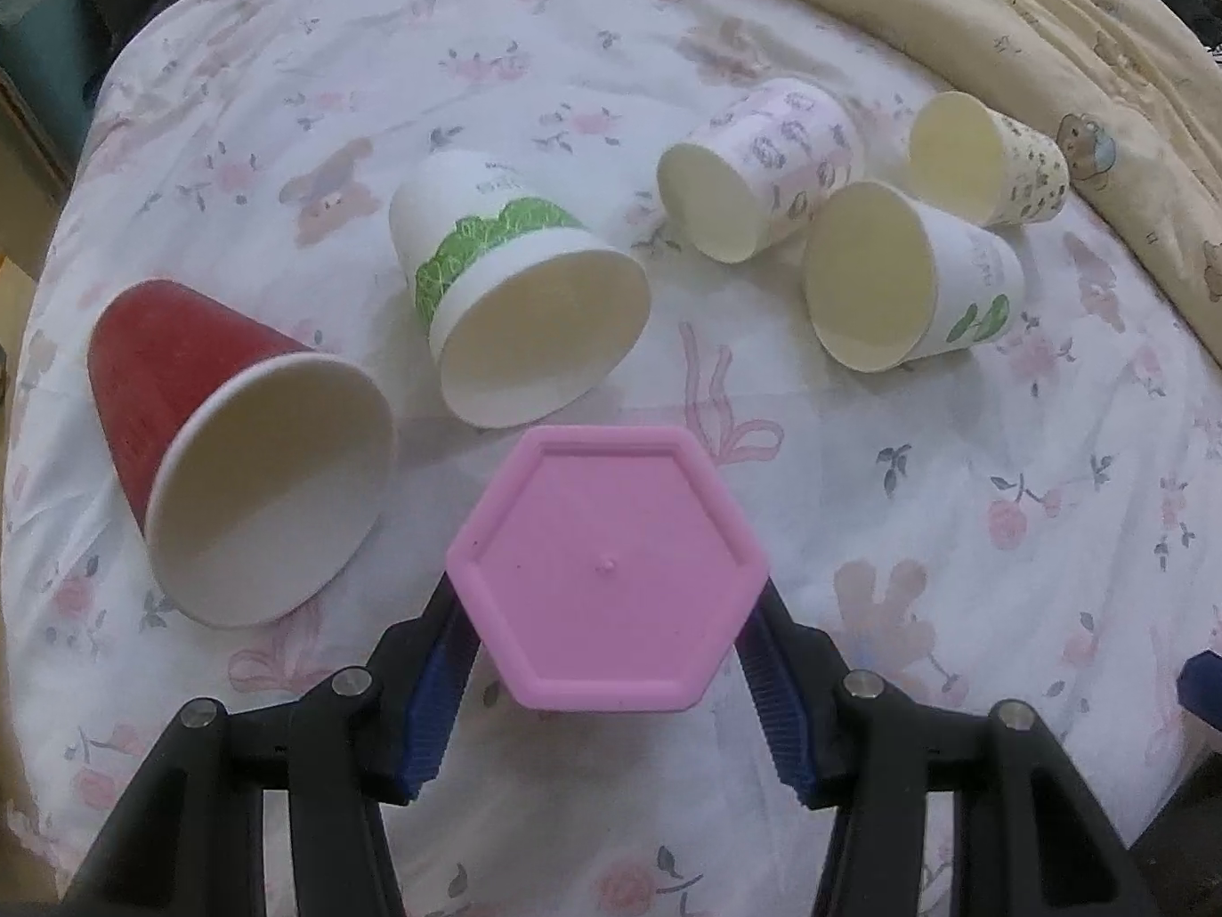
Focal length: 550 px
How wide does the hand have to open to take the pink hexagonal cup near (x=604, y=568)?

It measures about 5.1 centimetres.

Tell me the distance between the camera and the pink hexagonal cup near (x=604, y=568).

Roughly 8.3 centimetres from the viewpoint.

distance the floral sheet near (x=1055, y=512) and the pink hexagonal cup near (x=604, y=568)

My estimate is 21.7 centimetres.

